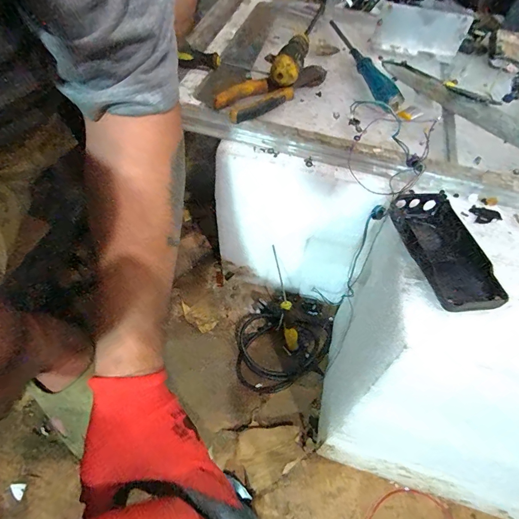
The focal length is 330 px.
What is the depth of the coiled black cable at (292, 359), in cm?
55.7
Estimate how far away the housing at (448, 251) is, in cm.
29.5
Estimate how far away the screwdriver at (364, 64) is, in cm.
47.4
